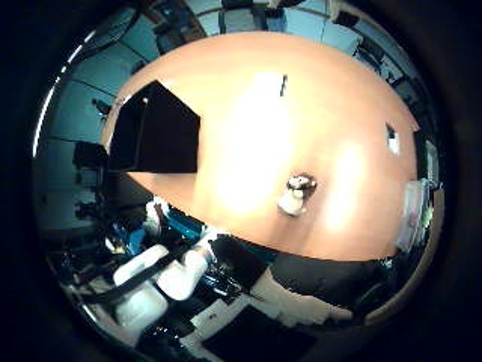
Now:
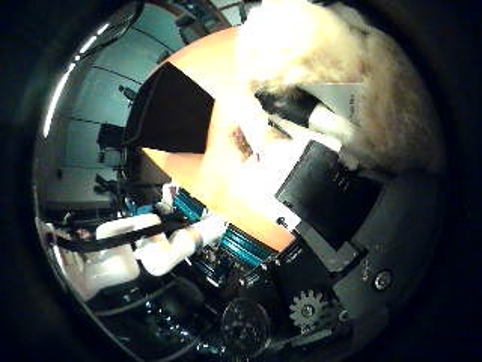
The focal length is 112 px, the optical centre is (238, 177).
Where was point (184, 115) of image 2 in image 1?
[176, 138]
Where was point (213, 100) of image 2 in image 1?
[198, 118]
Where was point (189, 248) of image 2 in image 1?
[202, 267]
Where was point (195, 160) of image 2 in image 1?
[184, 180]
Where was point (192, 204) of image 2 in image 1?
[188, 222]
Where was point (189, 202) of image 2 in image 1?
[184, 221]
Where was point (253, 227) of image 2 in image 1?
[254, 234]
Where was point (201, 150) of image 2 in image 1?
[193, 170]
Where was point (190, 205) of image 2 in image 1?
[186, 224]
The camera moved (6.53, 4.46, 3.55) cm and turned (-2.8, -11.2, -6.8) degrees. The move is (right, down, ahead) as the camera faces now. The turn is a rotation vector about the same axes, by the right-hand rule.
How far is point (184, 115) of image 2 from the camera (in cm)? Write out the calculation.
In image 1: (176, 138)
Lens distortion: too large to triangulate
Depth ≈ 34.2 cm
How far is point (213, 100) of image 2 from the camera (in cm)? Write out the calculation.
In image 1: (198, 118)
Lens distortion: too large to triangulate
Depth ≈ 45.8 cm
